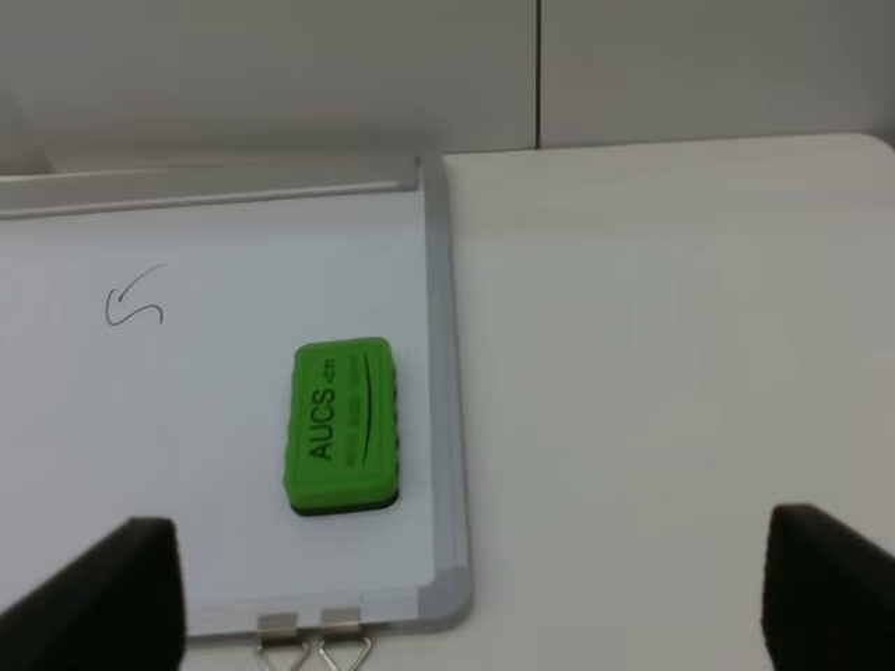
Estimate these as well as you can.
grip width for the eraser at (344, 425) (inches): 2.3
